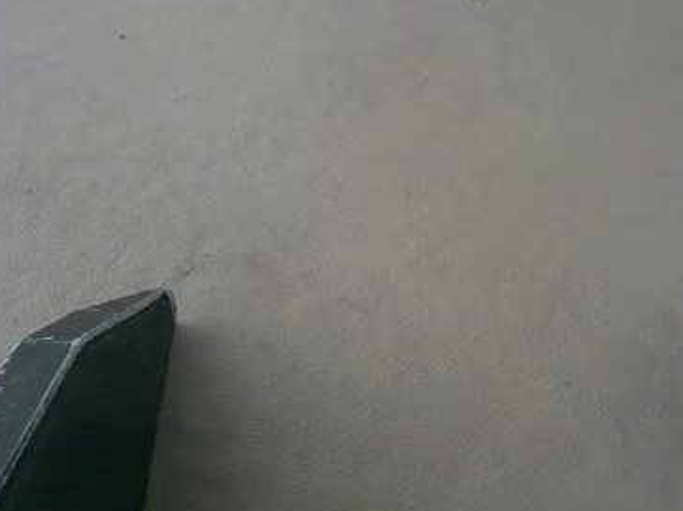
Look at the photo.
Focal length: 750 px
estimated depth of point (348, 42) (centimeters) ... 15.0
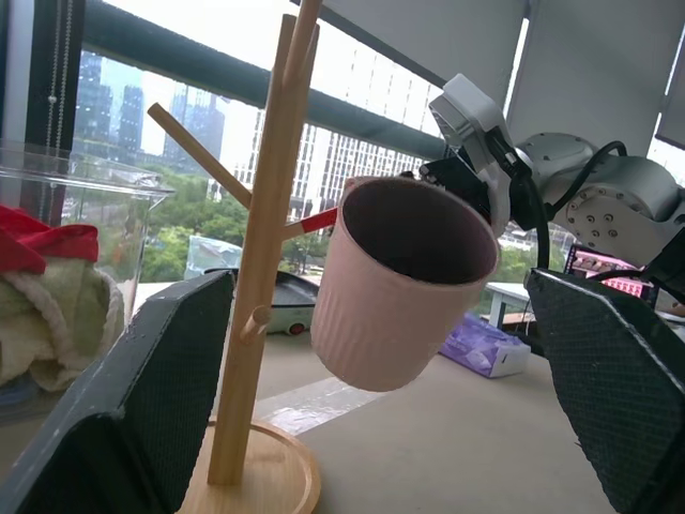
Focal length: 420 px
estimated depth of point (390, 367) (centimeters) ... 21.0
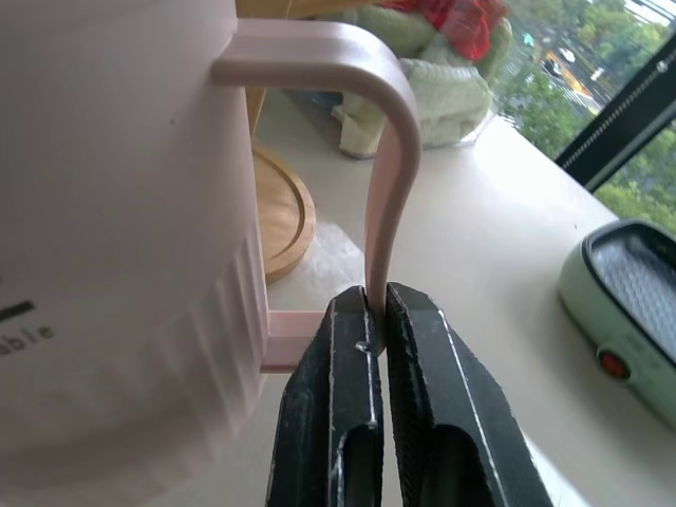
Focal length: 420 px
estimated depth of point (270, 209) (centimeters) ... 28.1
